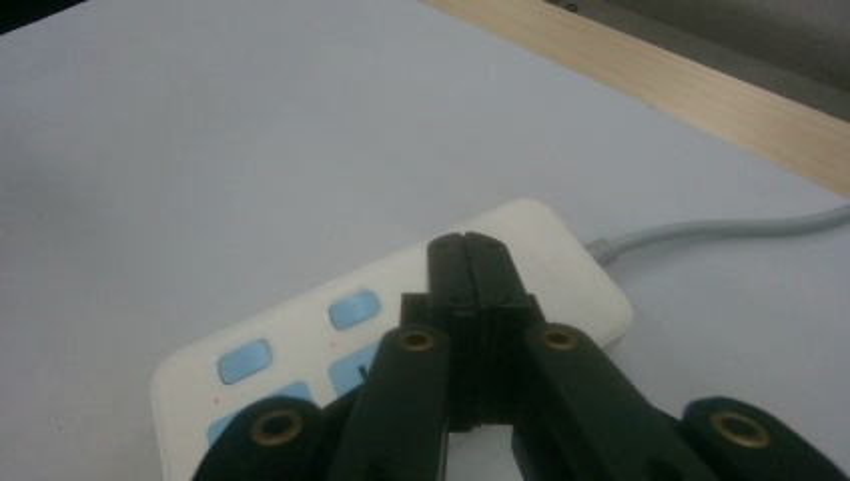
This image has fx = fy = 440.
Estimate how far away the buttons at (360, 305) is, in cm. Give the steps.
Actual span ~ 1.9 cm
Opposite edges: (331, 320), (377, 297)
Span in pixels = sqrt((377 - 331)**2 + (320 - 297)**2) = 51 px
Distance from the camera = focal length * actual span / span in pixels = 440 * 1.9 / 51 = 16.4 cm
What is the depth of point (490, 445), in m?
0.161
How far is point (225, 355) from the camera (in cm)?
15.2
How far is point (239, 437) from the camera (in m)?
0.055
